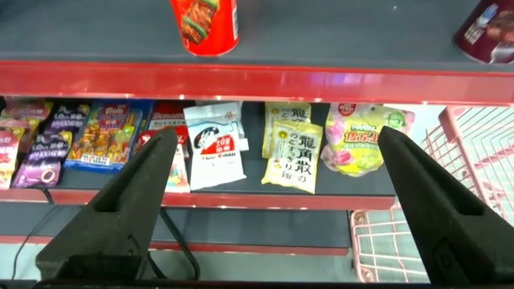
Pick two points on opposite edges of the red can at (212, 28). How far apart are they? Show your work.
Real size ≈ 6.0 cm
Edge pixels: (178, 28), (237, 28)
Size in pixels = 237 - 178 = 59 px
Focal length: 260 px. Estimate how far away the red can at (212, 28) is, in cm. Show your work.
Distance from the camera = focal length * real size / size in pixels = 260 * 6.0 / 59 = 26.4 cm
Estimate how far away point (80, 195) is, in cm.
67.7
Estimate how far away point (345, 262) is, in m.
1.07
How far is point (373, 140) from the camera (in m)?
0.58
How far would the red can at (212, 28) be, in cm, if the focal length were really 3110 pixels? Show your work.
Distance from the camera = focal length * real size / size in pixels = 3110 * 6.0 / 59 = 316.3 cm
